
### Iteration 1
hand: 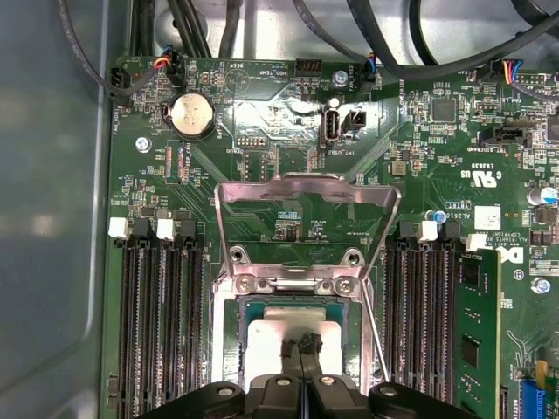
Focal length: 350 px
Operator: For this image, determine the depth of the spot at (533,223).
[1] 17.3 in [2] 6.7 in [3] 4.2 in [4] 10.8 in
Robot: [2]
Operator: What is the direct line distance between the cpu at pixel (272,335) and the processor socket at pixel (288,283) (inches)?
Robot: 1.0 in

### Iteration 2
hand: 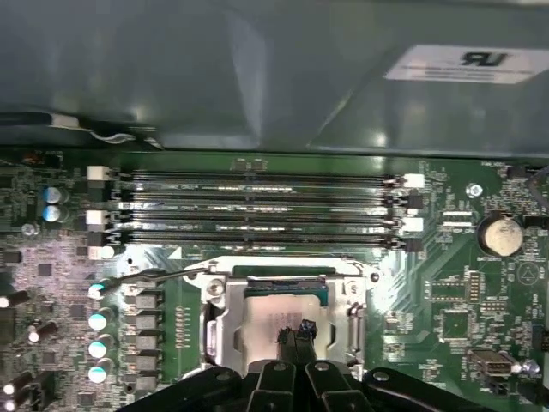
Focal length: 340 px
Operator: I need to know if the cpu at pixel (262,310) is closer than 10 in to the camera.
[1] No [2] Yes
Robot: [2]
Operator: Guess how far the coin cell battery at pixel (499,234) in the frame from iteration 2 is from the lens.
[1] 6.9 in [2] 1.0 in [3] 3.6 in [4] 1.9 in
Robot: [1]
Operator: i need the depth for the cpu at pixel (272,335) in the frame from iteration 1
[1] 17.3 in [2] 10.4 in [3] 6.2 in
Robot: [3]
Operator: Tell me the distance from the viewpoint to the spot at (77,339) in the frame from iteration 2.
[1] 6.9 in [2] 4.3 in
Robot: [1]
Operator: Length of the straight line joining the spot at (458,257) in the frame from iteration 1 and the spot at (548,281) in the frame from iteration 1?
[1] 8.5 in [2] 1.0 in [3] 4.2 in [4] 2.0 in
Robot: [4]
